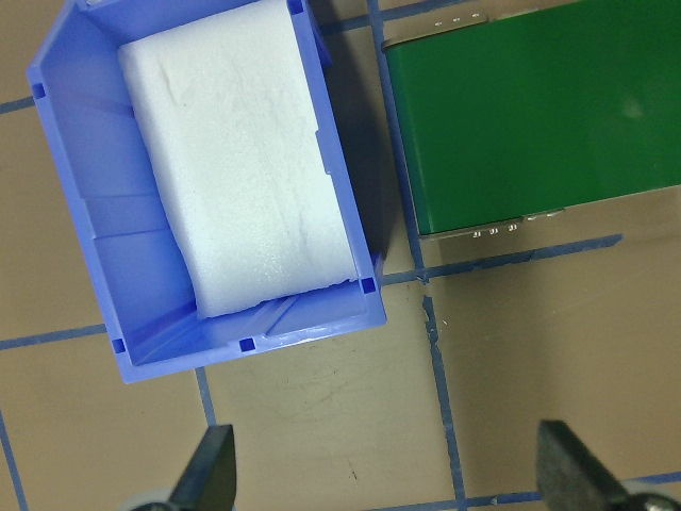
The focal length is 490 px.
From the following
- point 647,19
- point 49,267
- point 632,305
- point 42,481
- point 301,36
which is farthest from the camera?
point 42,481

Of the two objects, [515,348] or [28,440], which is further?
[28,440]

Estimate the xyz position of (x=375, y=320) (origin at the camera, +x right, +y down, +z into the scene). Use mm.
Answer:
(22, 43, 335)

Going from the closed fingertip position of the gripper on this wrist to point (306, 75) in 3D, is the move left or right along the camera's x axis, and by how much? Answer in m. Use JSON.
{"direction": "left", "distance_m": 0.036}

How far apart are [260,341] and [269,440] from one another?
0.207 metres

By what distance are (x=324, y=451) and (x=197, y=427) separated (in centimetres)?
13.5

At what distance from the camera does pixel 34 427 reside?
1.758ft

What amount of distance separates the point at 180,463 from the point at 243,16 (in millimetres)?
447

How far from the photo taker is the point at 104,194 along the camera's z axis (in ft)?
1.240

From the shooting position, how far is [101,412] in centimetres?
52.5

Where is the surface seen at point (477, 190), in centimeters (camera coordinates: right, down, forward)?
(10.4, -5.2, 38.4)

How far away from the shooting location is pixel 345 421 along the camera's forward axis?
498mm

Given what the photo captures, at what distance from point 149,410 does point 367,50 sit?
0.422 meters

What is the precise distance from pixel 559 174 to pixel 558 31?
10.5 centimetres

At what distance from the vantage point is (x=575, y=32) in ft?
1.201

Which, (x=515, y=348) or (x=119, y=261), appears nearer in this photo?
(x=119, y=261)

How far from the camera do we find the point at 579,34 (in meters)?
0.366

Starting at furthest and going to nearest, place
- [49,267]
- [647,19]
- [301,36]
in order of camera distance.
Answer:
[49,267] > [647,19] > [301,36]

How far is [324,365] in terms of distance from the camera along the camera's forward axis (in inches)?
19.40

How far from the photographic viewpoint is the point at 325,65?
17.48 inches

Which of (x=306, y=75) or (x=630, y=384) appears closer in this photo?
(x=306, y=75)

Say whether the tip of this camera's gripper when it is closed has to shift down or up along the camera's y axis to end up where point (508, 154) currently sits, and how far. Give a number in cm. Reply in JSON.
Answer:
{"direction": "up", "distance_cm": 13.6}

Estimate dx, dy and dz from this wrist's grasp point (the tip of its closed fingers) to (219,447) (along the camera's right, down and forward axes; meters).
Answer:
(-0.045, -0.007, -0.029)

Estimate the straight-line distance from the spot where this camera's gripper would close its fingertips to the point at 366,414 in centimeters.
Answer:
35.0

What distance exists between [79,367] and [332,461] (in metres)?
0.284

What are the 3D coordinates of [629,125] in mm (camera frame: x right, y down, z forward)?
(214, -99, 369)

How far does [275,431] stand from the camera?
1.665 ft
